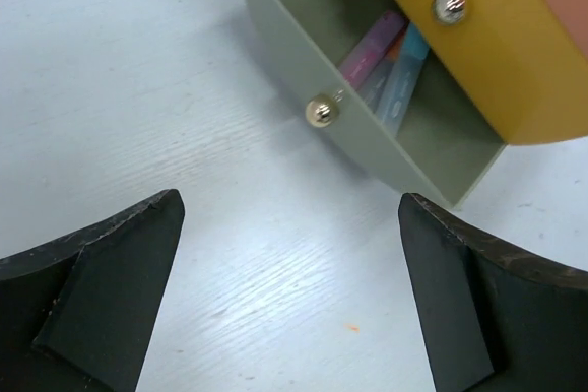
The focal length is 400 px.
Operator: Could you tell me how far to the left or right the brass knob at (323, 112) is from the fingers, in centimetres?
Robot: Close to 1.8 cm right.
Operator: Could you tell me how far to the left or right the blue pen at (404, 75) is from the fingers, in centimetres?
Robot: Close to 8.5 cm right.
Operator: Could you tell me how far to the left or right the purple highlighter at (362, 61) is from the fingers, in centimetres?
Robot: Close to 5.2 cm right.
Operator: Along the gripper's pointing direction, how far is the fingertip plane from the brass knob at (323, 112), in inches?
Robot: 4.6 in more.
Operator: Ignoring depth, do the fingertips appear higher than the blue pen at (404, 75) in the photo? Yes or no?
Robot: No.
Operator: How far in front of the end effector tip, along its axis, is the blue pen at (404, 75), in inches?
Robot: Something like 6.6 in.
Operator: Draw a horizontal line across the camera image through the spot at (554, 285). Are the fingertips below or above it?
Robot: In the camera image, the fingertips are above the spot at (554, 285).
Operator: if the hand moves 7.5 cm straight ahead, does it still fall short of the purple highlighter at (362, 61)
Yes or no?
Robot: Yes
